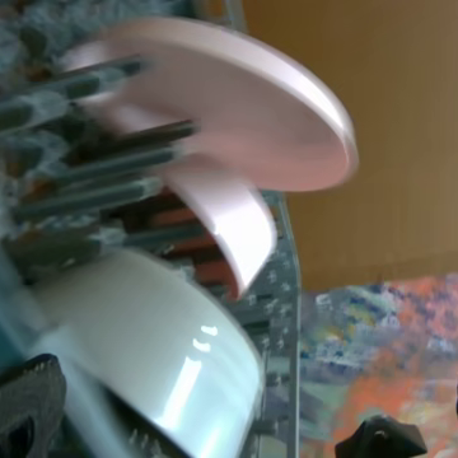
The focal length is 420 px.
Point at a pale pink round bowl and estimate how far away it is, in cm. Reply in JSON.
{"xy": [218, 57], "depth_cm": 18.7}
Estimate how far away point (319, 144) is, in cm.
25.0
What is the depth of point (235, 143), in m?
0.278
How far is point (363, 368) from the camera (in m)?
0.953
